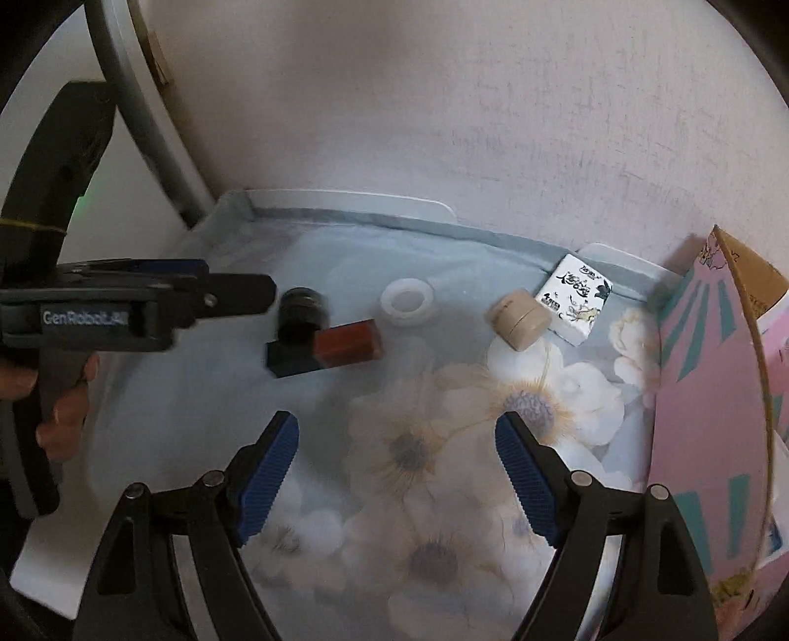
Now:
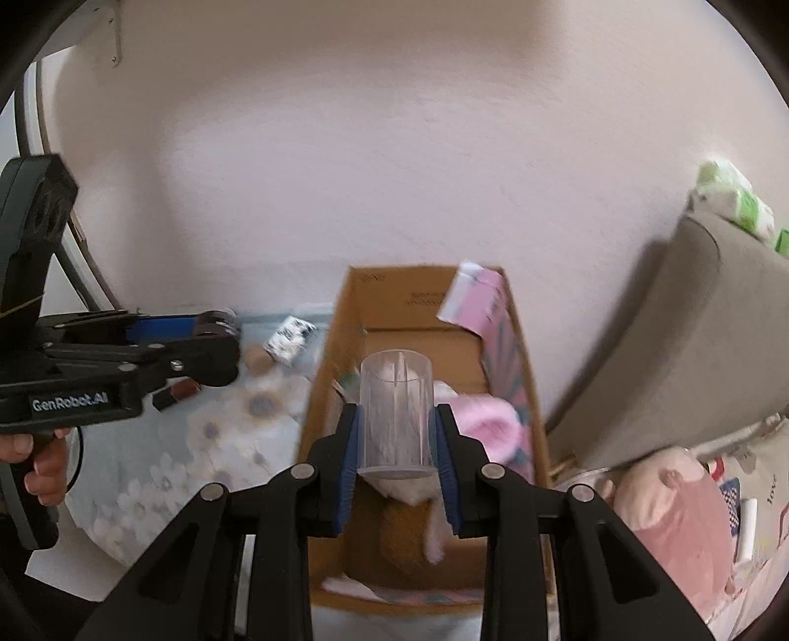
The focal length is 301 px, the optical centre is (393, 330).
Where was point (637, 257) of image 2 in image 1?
out of view
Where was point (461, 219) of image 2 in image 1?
out of view
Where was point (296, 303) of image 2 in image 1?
[586, 237]
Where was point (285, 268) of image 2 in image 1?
[616, 177]
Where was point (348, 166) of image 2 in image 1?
out of view
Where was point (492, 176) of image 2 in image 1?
out of view
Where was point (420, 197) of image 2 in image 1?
out of view
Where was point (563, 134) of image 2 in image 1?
out of view
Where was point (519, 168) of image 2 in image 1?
out of view
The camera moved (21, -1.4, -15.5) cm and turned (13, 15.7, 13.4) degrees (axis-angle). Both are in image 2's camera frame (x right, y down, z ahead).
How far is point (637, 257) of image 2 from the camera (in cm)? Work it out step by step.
Same point in image 1: out of view, so can't triangulate
Depth by eye ≈ 27.0 cm
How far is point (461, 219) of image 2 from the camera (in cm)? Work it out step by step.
Same point in image 1: out of view, so can't triangulate
Depth by eye ≈ 28.1 cm
